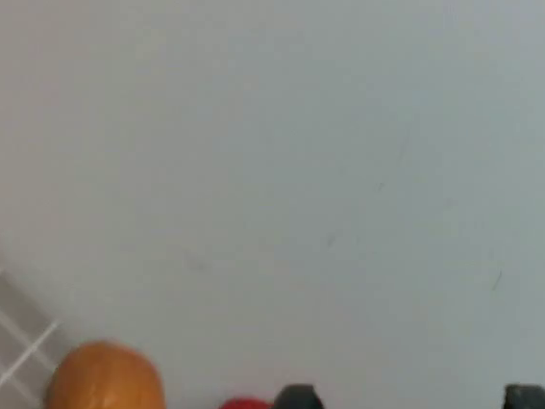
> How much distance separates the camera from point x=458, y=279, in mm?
575 millimeters
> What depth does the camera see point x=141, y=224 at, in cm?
57.7 centimeters
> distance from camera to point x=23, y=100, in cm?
56.3 centimeters
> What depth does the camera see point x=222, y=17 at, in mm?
546 millimeters
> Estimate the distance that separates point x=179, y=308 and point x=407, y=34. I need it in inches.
9.1 inches
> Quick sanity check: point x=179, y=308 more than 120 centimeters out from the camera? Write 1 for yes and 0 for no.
0
